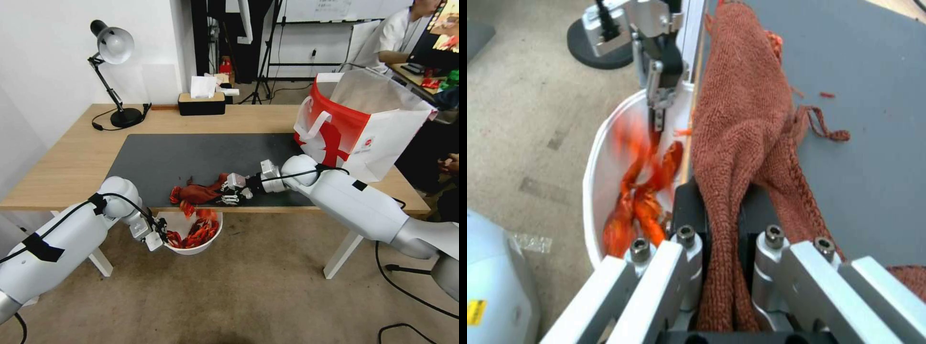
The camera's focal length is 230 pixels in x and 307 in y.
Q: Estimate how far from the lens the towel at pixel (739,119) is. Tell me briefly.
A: About 12.2 centimetres.
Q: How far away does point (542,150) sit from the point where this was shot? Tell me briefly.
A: Around 101.0 centimetres.
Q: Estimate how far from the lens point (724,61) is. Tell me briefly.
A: 13.0 centimetres or so.
